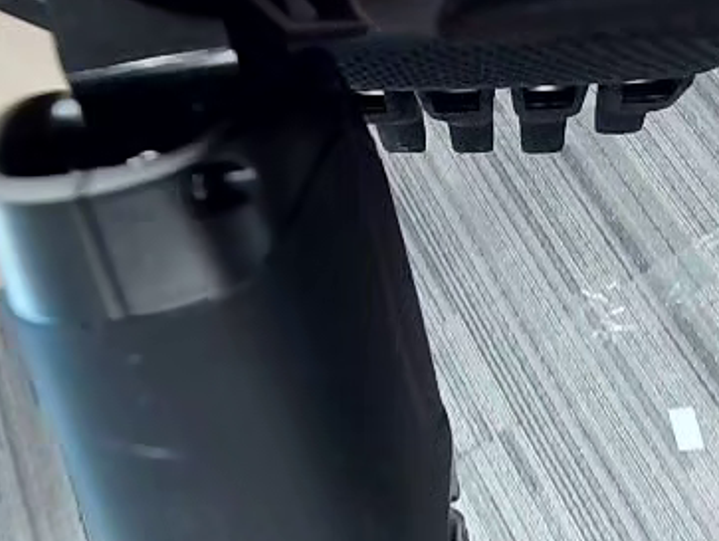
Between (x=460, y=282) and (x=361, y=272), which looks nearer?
(x=361, y=272)

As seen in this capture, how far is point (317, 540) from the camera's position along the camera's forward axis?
6.4 centimetres

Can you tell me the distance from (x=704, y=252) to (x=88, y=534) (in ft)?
3.039

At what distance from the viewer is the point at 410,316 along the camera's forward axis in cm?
7.8

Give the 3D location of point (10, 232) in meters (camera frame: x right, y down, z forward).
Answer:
(-0.027, -0.003, 0.054)

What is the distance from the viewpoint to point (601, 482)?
59.2 centimetres

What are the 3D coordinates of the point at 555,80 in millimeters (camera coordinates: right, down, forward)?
(28, -28, 82)

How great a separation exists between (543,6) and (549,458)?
637 millimetres

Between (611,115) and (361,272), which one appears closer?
(361,272)

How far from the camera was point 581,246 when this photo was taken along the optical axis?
620mm

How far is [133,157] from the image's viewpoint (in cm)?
5.4

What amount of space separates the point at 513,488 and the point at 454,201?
12.96 inches

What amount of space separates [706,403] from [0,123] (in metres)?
0.623

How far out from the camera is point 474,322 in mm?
681

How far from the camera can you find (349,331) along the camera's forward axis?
0.062 metres

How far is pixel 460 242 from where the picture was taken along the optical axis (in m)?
0.698

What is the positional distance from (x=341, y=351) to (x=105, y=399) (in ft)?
0.067

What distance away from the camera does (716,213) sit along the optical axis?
0.546m

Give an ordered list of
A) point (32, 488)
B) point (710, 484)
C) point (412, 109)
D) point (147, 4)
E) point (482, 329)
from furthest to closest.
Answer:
1. point (32, 488)
2. point (482, 329)
3. point (710, 484)
4. point (412, 109)
5. point (147, 4)

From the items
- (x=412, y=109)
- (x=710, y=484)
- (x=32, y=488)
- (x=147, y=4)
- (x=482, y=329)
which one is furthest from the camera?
(x=32, y=488)

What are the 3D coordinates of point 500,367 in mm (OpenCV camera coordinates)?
(157, 109, 660)

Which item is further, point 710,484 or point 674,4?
point 710,484

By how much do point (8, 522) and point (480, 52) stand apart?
1.217 metres
